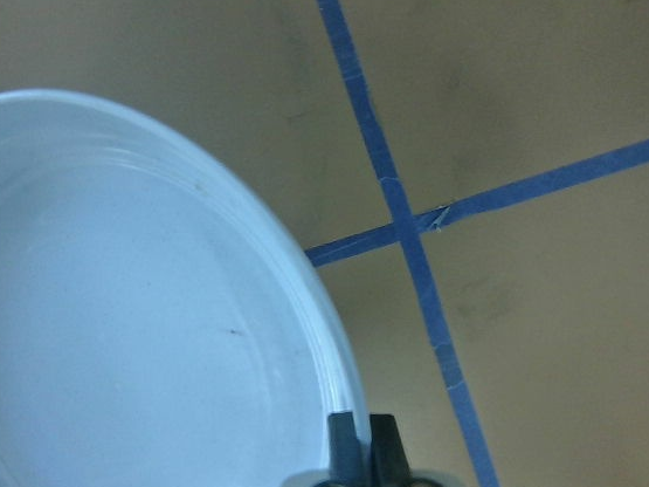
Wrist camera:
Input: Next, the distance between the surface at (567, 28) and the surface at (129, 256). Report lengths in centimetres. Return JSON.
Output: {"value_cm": 21.1}
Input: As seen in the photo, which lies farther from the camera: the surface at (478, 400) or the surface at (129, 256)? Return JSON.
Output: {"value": "surface at (478, 400)"}
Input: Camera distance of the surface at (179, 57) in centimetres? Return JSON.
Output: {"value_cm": 27.3}
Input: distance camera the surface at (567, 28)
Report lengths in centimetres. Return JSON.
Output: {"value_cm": 24.4}
